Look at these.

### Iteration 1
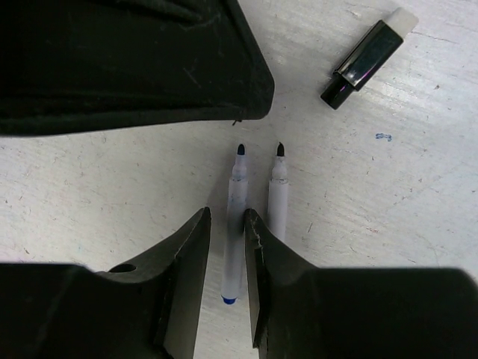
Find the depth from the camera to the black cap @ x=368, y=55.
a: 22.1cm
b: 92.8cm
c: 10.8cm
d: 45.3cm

c

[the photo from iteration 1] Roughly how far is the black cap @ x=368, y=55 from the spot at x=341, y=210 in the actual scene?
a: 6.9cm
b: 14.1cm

a

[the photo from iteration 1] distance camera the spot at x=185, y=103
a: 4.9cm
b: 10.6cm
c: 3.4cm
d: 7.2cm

d


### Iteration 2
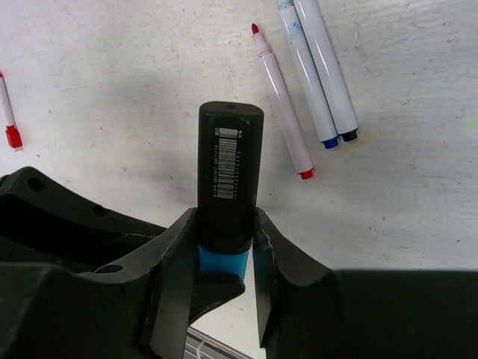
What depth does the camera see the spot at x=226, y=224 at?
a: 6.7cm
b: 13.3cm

b

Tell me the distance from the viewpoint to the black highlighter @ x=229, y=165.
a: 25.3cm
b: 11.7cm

b

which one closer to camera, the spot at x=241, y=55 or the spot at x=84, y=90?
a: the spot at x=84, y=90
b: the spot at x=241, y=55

b


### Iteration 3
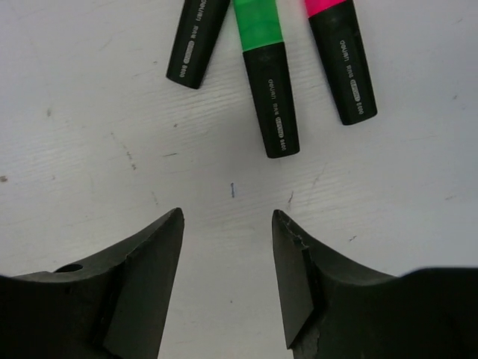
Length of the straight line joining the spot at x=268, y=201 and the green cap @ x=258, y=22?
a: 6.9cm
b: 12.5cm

b

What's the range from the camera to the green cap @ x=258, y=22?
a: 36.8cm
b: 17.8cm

b


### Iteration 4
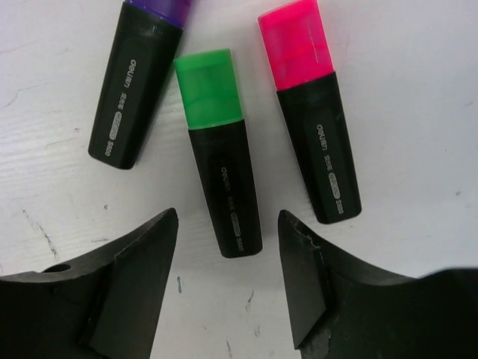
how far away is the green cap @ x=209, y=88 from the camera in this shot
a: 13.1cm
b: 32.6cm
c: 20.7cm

a

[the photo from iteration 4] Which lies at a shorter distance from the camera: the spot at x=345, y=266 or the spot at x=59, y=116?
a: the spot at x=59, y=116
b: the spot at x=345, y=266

b


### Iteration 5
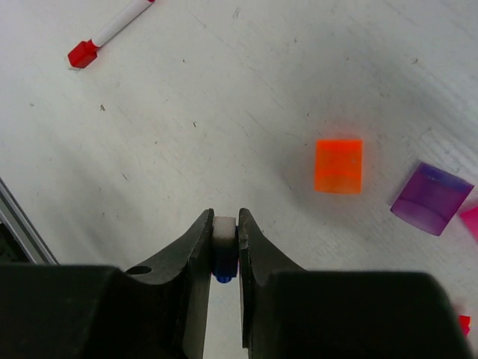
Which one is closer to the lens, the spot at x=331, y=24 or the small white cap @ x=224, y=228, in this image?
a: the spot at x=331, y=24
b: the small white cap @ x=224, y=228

b

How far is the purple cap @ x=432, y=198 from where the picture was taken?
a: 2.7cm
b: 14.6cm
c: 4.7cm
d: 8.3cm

b


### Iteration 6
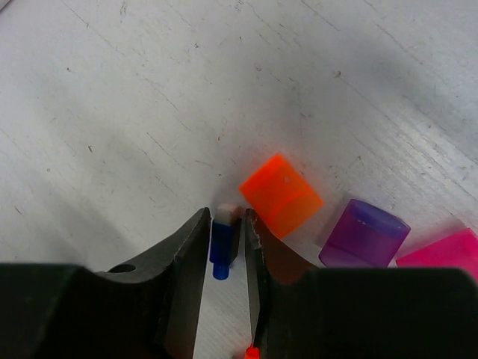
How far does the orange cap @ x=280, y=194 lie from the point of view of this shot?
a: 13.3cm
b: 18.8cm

a

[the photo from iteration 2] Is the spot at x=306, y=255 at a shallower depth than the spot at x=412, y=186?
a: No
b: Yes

b

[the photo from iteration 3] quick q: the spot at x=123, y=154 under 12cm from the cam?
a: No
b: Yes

a

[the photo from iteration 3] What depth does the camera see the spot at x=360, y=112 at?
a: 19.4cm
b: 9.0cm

a

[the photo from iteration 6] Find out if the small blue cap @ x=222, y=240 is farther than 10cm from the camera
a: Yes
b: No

a

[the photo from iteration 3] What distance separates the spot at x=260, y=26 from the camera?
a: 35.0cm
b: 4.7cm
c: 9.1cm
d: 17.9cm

d

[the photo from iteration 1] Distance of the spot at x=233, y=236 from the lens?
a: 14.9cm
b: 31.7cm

a

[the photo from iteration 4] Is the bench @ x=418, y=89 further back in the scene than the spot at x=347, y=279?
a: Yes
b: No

a

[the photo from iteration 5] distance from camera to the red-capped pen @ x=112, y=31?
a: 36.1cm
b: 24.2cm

b

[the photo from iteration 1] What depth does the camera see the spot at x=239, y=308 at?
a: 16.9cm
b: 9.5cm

a

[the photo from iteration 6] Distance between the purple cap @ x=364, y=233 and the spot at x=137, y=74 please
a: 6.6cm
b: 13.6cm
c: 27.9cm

b

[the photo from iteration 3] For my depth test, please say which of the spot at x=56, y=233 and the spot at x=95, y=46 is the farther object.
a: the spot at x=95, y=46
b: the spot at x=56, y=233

b

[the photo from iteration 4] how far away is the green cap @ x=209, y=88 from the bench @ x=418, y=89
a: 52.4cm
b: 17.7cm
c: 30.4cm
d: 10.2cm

d

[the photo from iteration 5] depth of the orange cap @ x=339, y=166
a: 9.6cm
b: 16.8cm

b

